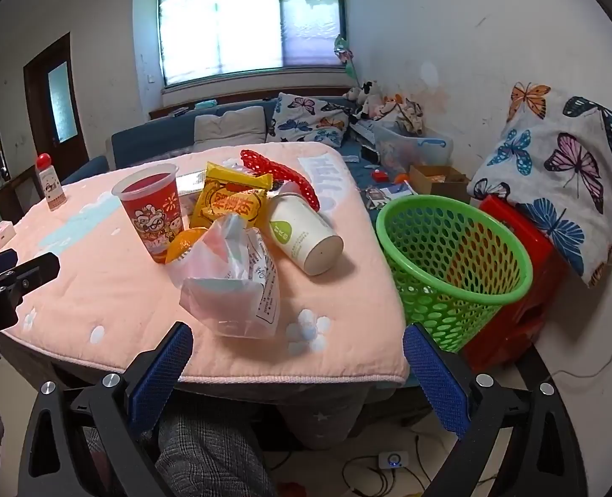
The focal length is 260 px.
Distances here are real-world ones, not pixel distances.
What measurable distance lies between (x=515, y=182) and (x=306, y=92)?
2.208 meters

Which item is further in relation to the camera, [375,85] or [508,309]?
[375,85]

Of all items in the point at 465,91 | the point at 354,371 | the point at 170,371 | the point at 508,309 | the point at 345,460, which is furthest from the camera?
the point at 465,91

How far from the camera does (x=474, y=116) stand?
89.1 centimetres

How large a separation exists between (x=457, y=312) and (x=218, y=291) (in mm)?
289

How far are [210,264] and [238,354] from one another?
8.3cm

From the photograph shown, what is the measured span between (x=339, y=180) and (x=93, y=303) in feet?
1.578

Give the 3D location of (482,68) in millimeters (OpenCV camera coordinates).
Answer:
(775, -783, 724)

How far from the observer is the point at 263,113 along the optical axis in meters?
1.861

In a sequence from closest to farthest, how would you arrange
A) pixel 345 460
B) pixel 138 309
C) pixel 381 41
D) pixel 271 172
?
pixel 138 309, pixel 271 172, pixel 345 460, pixel 381 41

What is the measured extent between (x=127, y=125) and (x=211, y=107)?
85.5cm

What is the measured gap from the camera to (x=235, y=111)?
1784 mm

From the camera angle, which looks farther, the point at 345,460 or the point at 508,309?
the point at 345,460

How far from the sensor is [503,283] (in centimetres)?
35.7

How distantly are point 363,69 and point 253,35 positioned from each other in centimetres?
125.2

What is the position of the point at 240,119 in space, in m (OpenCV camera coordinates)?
(-0.505, -1.007, 1.804)

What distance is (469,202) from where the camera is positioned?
1.041 m

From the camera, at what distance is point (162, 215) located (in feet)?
0.894

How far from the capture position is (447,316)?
0.302 metres

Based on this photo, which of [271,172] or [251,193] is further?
[271,172]

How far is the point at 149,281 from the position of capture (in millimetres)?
281

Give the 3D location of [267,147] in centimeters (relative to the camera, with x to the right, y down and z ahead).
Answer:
(-10.9, -29.4, 71.3)

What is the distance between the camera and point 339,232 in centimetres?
35.5
